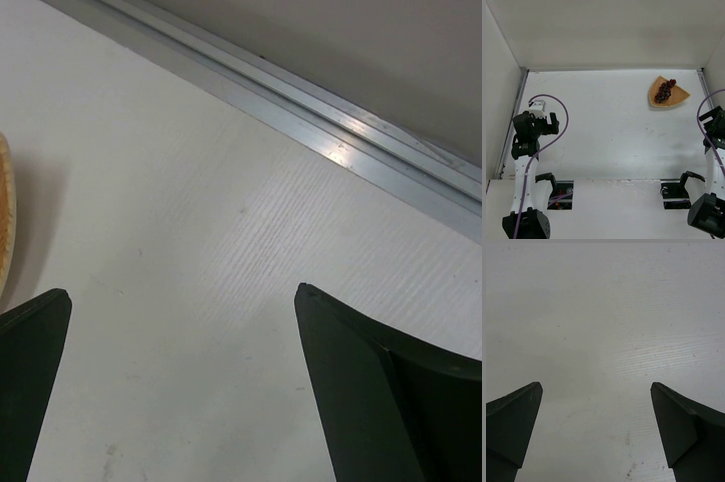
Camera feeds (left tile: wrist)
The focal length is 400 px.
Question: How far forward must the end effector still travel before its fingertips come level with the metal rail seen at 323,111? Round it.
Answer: 8 in

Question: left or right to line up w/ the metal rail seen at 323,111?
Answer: right

